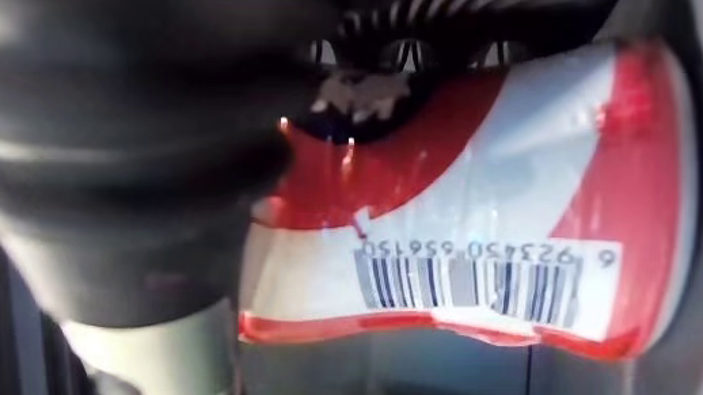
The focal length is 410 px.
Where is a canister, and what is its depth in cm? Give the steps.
Location: (500, 211)
Opposite edges: (464, 334), (477, 70)
Apparent size = sqrt((477 - 464)^2 + (334 - 70)^2) = 264 px
True size: about 5.2 cm
Distance = focal length * true size / apparent size = 410 * 5.2 / 264 = 8.1 cm
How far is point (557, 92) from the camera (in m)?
0.074
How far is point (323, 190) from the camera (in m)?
0.088
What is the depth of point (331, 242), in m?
0.089
